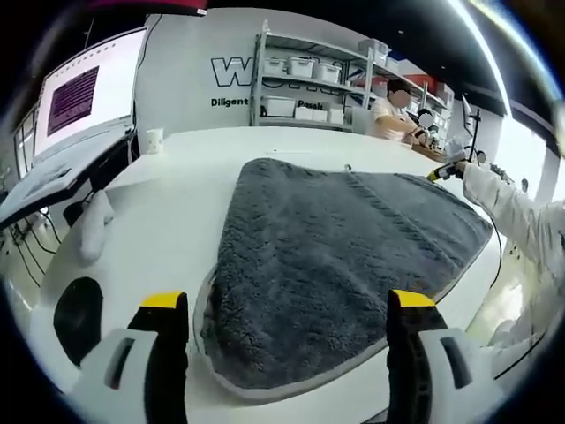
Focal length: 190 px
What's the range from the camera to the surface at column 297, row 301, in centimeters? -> 15 cm
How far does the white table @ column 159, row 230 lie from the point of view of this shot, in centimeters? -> 21 cm
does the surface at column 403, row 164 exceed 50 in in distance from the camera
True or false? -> false
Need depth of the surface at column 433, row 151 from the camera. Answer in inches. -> 41 in
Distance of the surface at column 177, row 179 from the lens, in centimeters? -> 34 cm
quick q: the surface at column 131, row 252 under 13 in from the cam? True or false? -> true
